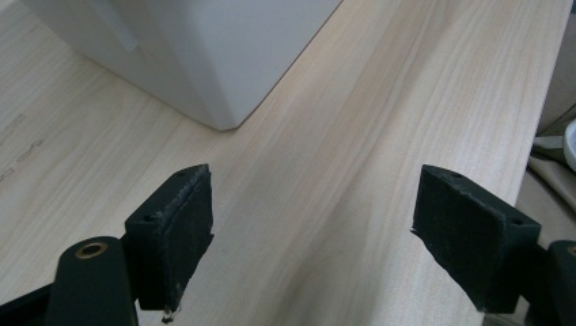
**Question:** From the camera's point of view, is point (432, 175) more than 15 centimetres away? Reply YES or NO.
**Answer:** NO

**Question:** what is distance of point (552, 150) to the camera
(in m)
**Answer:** 0.264 metres

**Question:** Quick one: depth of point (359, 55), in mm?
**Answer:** 199 millimetres

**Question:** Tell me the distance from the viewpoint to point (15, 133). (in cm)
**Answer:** 18.9 centimetres

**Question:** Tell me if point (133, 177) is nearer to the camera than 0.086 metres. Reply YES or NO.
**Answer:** NO

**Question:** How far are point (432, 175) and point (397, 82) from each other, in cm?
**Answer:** 11.5 centimetres

